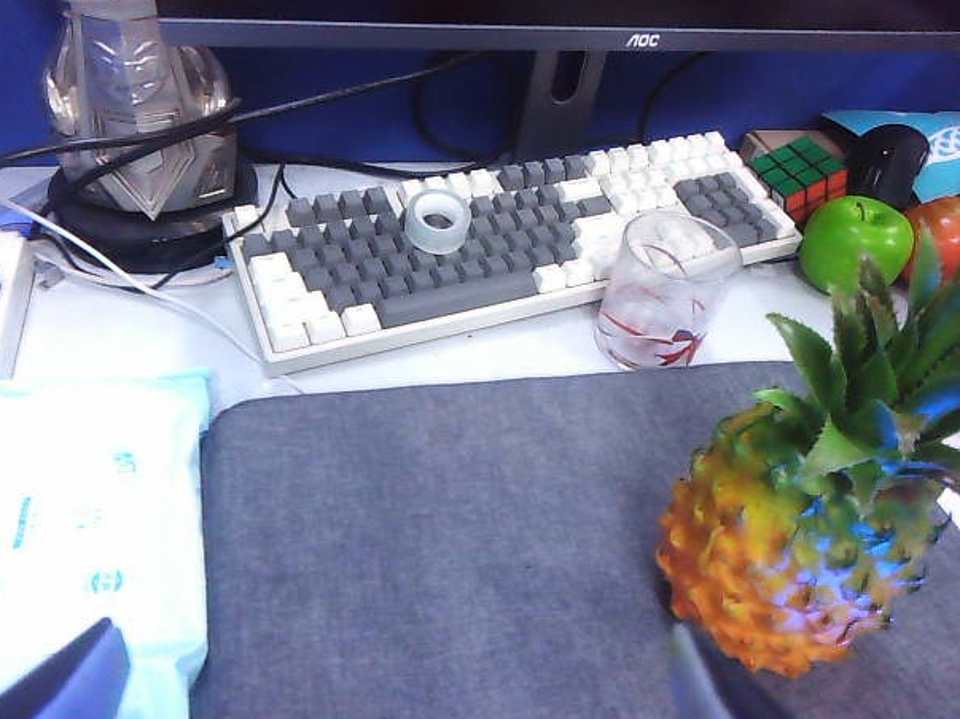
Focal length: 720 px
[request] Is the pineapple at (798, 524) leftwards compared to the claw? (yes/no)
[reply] No.
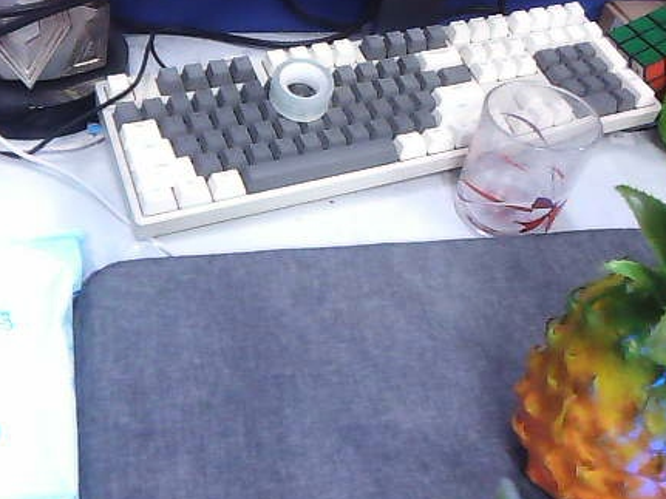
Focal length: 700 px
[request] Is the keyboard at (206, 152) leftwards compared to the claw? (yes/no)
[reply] Yes.
